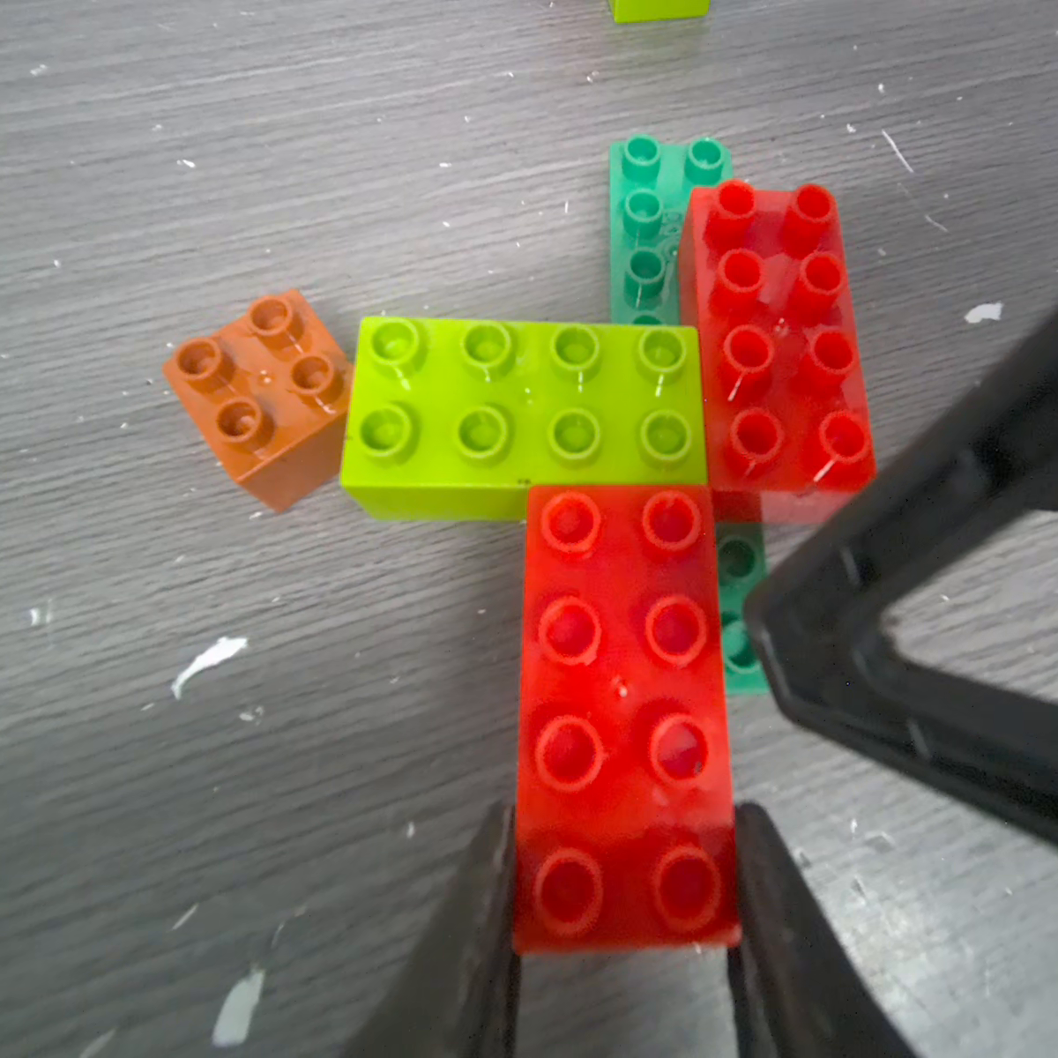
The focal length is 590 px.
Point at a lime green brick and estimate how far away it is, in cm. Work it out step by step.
Position in the image: (490, 409)
Edges: (348, 416), (702, 427)
Size in the image = √((702 − 348)² + (427 − 416)²) = 354 px
Actual size ≈ 6.0 cm
Distance = focal length × actual size / size in the image = 590 × 6.0 / 354 = 10.0 cm
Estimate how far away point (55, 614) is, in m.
0.122
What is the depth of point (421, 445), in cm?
10.2
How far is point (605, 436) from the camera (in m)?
0.103
